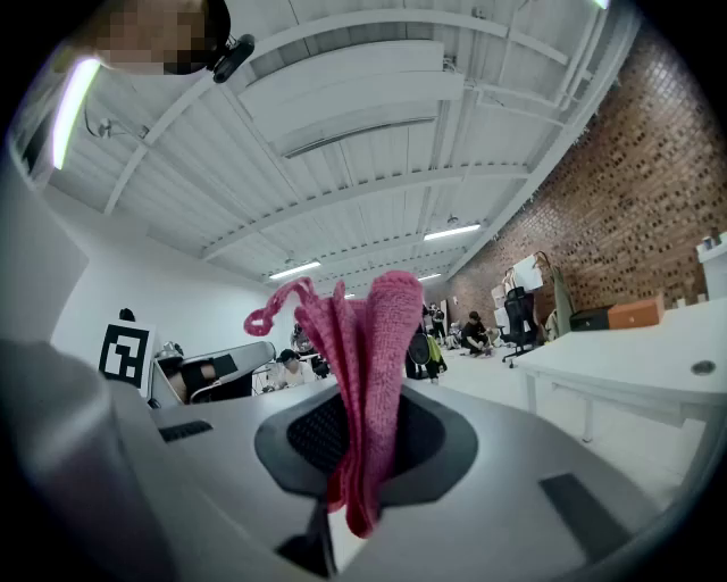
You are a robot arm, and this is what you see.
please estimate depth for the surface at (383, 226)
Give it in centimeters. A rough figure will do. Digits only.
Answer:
325
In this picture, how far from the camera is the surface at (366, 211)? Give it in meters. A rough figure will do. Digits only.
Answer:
2.72
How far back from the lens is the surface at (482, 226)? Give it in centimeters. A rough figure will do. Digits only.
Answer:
355
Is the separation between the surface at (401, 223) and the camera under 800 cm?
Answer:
yes
